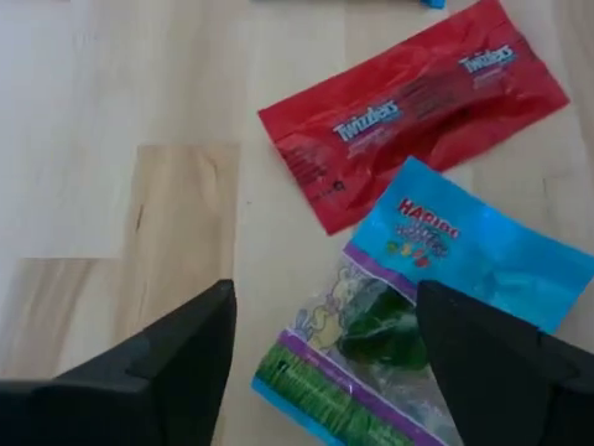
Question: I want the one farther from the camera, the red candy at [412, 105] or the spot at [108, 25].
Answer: The spot at [108, 25]

